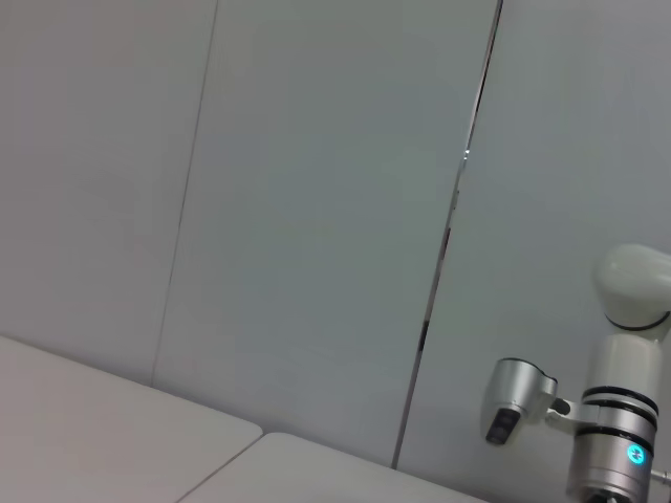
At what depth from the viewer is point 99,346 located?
971mm

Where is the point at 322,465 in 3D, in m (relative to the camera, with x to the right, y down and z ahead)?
(-0.008, 0.266, 0.809)

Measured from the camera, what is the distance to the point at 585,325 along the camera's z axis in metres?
0.78

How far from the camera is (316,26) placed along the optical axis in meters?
0.84

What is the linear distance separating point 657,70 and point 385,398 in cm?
51.4

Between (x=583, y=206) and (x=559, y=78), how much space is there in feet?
0.51

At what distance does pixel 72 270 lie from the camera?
38.30 inches

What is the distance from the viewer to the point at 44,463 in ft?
2.22

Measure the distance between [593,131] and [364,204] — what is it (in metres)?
0.29

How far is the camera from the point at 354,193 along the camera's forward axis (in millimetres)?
844

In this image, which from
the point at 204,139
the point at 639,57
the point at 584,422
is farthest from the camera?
the point at 204,139

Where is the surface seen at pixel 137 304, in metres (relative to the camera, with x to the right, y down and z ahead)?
(-0.281, 0.073, 0.947)

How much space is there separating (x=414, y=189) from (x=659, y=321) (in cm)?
36.0

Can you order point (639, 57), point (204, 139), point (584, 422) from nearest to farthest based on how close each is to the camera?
point (584, 422)
point (639, 57)
point (204, 139)

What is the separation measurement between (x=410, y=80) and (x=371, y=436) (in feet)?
1.54

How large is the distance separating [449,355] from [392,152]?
0.894ft

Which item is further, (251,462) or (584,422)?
(251,462)

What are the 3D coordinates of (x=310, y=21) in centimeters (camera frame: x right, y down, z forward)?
(-2.3, -30.8, 84.6)

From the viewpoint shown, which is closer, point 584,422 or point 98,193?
point 584,422

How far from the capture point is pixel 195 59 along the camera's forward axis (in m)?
0.90

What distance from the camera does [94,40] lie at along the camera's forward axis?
935 millimetres

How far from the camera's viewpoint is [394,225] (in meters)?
0.83

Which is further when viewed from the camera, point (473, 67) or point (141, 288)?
point (141, 288)
